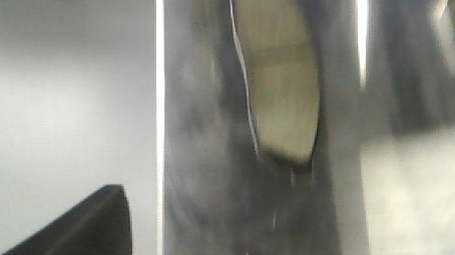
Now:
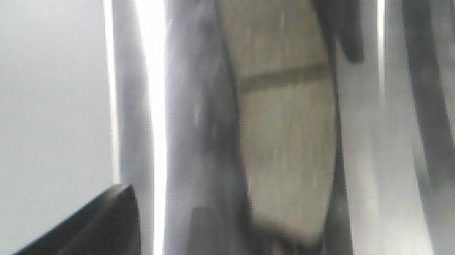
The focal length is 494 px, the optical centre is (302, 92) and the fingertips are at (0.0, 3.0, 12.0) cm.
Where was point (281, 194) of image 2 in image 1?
[280, 128]
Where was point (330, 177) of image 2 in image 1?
[315, 118]
